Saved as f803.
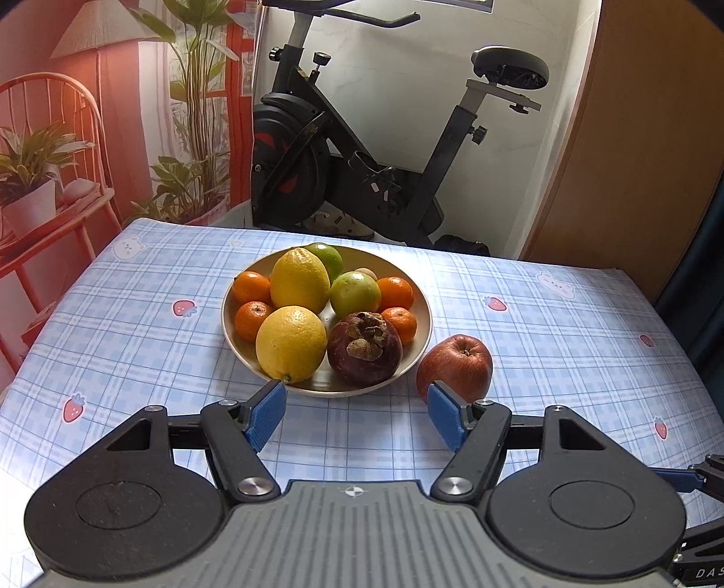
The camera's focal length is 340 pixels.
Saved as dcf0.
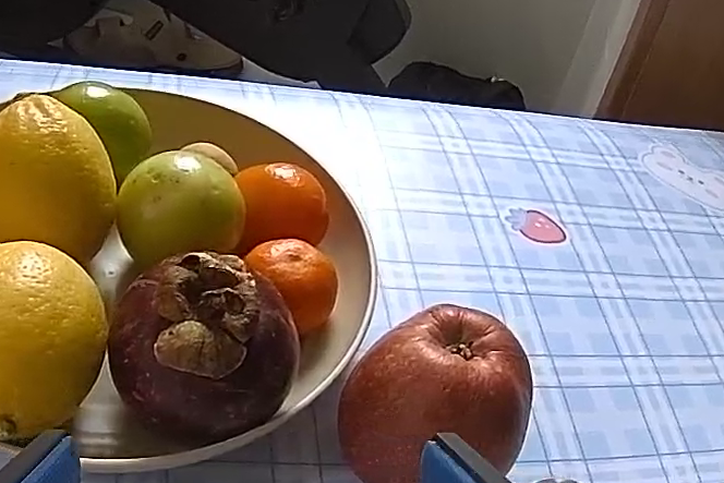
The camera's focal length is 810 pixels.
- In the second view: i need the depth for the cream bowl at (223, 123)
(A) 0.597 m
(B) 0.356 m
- (B) 0.356 m
